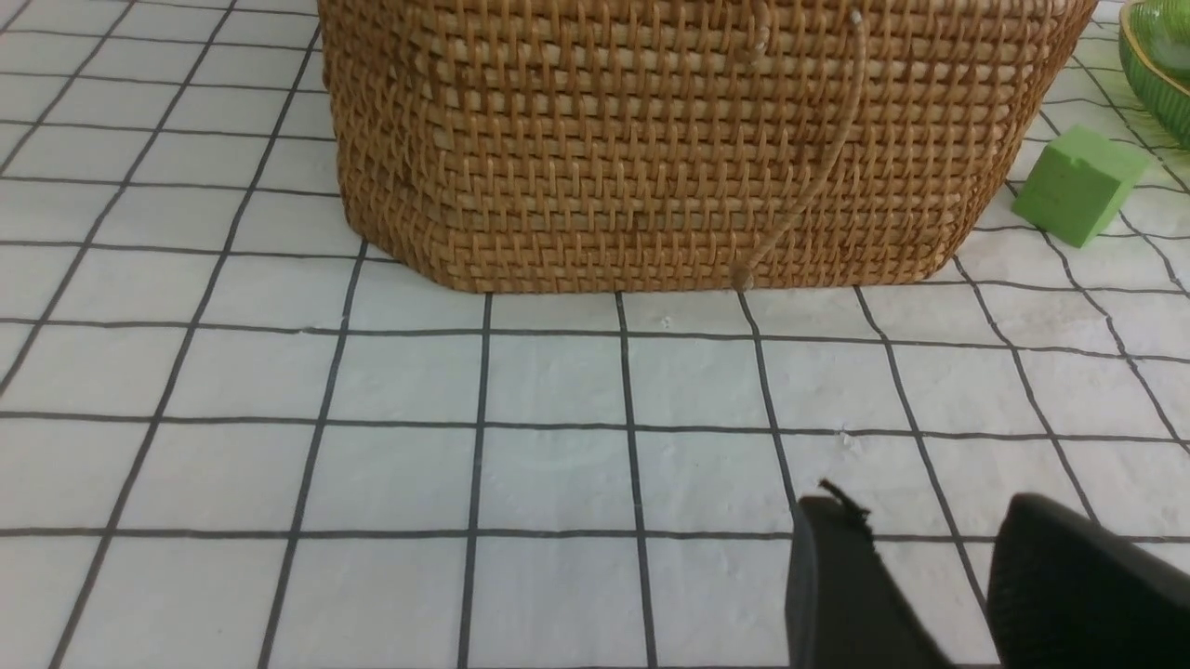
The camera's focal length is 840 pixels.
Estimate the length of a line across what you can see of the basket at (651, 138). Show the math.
Physical span ≈ 23.8 cm
Edge pixels: (337, 146), (1019, 146)
Apparent span = 1019 - 337 = 682 px
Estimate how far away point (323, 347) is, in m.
0.275
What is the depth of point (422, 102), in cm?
24.9
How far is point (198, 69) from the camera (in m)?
0.397
